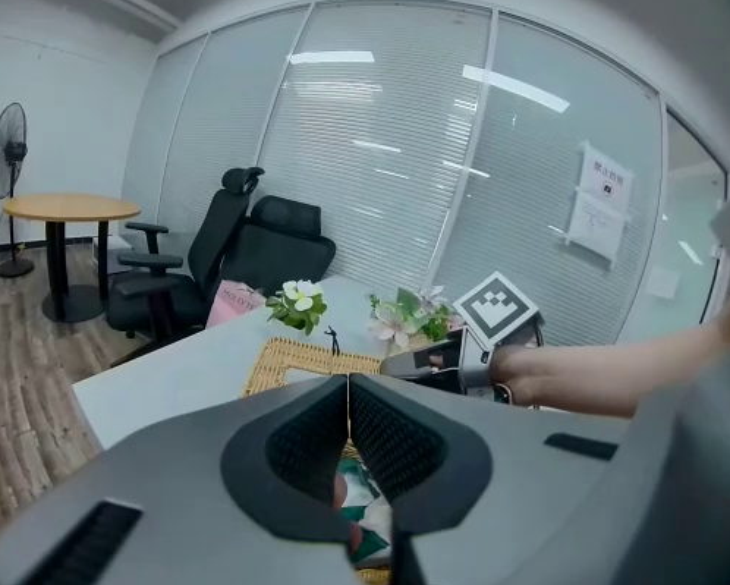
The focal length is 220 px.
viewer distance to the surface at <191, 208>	1289 millimetres
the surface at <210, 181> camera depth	1192 millimetres
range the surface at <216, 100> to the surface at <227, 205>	1032 millimetres
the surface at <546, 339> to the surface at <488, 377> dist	1064 millimetres
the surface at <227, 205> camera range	935 millimetres
